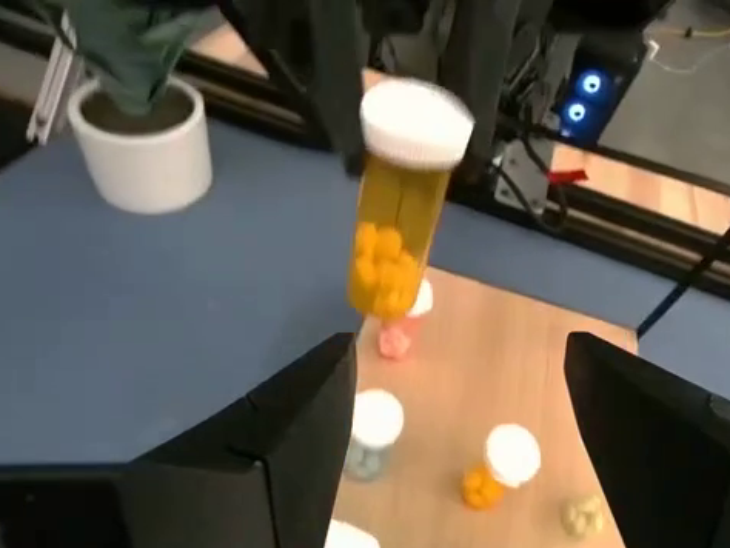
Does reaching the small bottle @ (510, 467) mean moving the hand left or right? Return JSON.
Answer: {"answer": "right"}
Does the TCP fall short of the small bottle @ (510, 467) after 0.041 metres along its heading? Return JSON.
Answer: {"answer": true}
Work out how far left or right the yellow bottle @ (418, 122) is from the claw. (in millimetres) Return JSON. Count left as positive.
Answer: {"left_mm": 12}
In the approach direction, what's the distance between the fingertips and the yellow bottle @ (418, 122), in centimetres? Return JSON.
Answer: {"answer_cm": 1.8}
